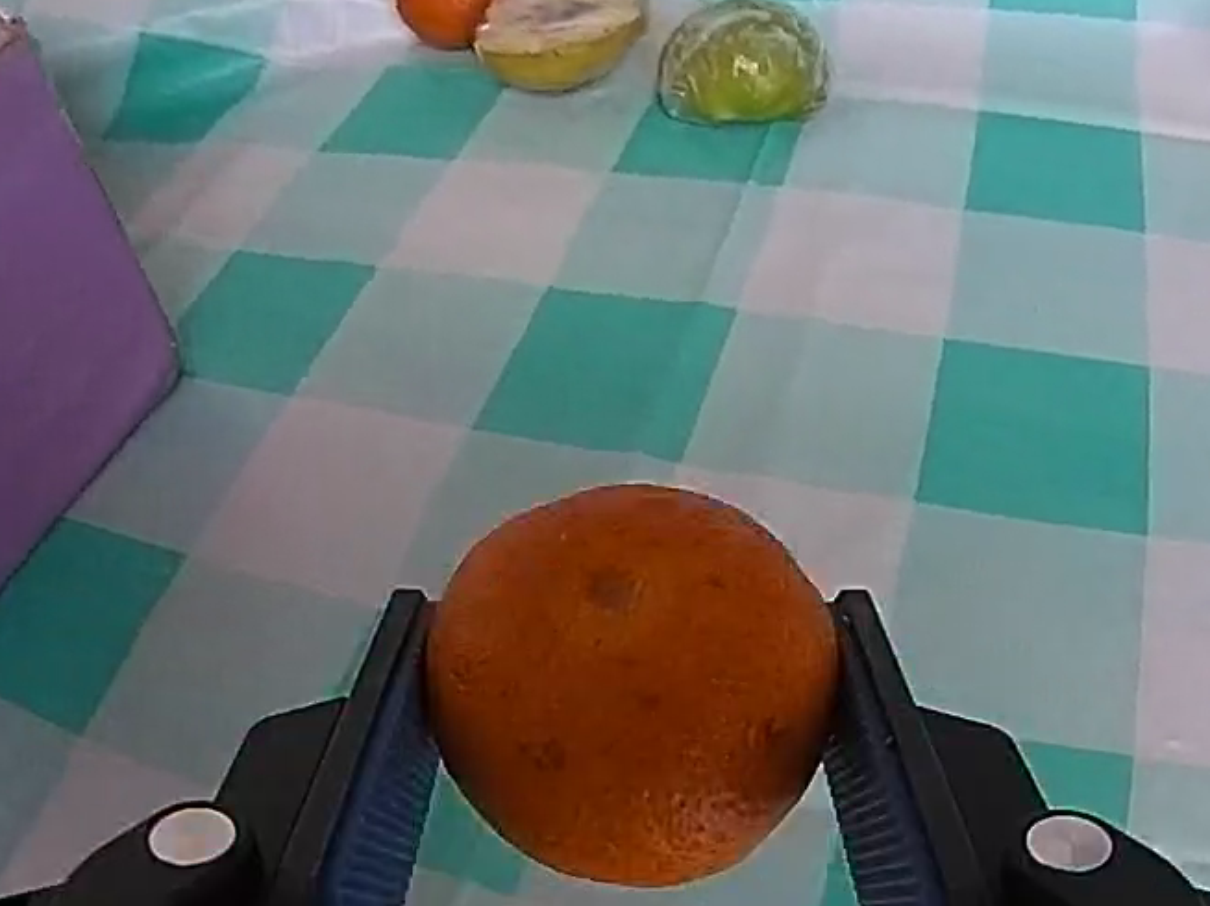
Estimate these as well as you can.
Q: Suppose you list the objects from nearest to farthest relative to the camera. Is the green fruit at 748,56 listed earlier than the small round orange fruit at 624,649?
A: no
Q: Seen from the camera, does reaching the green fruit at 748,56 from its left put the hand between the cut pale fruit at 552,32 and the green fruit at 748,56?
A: yes
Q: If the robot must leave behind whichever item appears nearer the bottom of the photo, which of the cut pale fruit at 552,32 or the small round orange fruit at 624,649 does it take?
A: the cut pale fruit
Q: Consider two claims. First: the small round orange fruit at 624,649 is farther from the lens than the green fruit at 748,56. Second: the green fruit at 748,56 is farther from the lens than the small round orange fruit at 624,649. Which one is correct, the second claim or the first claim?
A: the second claim
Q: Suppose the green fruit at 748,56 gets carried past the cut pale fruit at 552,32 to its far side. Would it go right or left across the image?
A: left
